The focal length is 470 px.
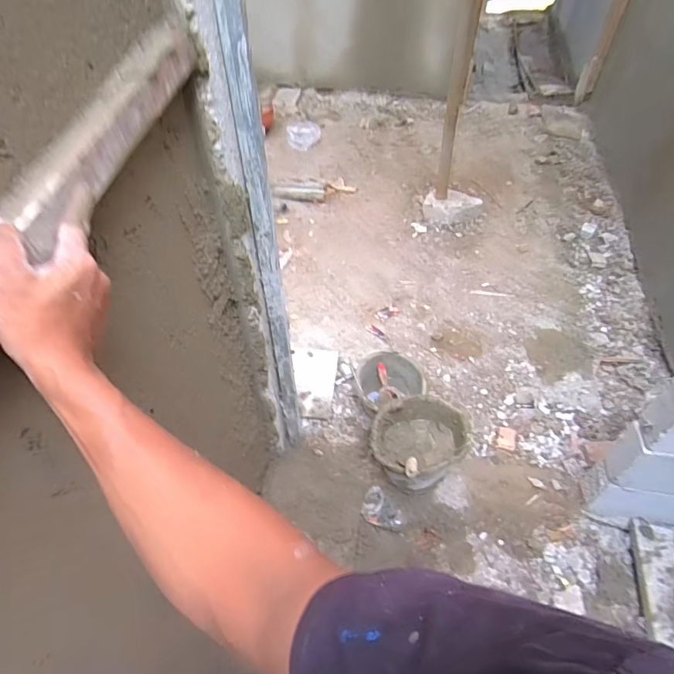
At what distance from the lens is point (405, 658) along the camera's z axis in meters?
0.22

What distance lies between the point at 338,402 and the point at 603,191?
183.1 centimetres

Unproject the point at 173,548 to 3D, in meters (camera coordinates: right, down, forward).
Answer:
(-0.113, 0.146, 0.323)

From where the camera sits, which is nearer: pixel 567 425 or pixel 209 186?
pixel 209 186

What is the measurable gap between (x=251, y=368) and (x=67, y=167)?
2.318 ft

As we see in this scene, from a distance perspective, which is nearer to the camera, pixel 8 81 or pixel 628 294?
pixel 8 81

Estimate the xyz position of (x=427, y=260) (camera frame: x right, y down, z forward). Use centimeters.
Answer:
(40.8, -34.8, 212.0)

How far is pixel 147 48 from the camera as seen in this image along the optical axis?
519mm

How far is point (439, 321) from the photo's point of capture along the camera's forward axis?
192.0 cm

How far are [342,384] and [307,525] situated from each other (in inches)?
20.31

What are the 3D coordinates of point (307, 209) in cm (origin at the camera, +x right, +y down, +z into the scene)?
(-14.9, -64.0, 234.4)

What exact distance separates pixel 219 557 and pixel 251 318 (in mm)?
692

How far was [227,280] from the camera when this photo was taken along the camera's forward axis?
0.87 metres

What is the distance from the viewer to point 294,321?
189.2 centimetres

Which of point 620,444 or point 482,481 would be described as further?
point 482,481

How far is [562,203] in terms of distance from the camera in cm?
235.9

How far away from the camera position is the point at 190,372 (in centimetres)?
78.9

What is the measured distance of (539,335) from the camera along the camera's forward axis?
1.82m

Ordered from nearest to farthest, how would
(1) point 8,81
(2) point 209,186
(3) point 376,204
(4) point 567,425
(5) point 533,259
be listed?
(1) point 8,81, (2) point 209,186, (4) point 567,425, (5) point 533,259, (3) point 376,204

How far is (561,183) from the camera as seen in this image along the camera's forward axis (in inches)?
97.39

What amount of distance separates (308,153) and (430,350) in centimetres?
147.1

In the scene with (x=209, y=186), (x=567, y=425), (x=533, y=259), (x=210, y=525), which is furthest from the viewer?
(x=533, y=259)

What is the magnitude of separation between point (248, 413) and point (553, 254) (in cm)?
166.2
